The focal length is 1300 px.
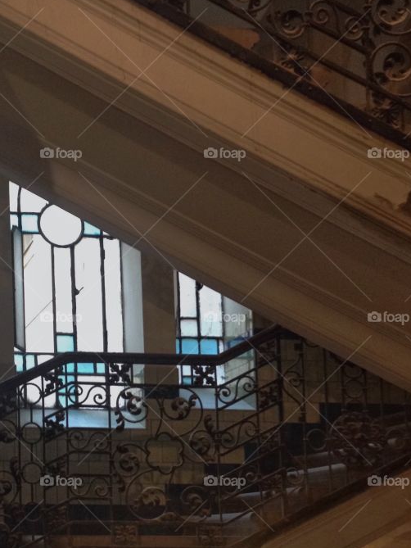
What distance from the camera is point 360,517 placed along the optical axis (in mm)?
7679

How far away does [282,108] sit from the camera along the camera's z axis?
535 centimetres

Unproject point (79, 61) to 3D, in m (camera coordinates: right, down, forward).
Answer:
(-0.52, -0.87, 5.34)

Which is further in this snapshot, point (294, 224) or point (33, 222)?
point (33, 222)

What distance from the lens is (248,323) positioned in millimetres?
11344

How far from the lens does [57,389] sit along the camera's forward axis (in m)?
8.09

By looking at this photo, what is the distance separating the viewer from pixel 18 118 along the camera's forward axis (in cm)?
621

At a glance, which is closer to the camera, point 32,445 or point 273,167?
point 273,167

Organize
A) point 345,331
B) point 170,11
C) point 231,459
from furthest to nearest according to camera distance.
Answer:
point 231,459 → point 345,331 → point 170,11

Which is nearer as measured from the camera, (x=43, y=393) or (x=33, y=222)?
(x=43, y=393)

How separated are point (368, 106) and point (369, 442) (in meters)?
2.78

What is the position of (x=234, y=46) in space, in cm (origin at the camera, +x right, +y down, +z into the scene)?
(12, -93, 535)

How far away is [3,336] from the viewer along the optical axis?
1094cm

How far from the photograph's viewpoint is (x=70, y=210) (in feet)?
22.3

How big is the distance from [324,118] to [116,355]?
9.90 ft

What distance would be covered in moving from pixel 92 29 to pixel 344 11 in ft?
3.47

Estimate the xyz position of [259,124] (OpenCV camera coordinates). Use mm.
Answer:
(223, -610, 5337)

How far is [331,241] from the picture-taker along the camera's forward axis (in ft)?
19.9

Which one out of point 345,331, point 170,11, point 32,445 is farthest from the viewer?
point 32,445

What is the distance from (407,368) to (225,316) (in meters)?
4.55

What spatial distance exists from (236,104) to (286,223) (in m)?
0.95

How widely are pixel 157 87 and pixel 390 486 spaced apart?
3.31 m

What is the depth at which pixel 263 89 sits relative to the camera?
17.6 ft
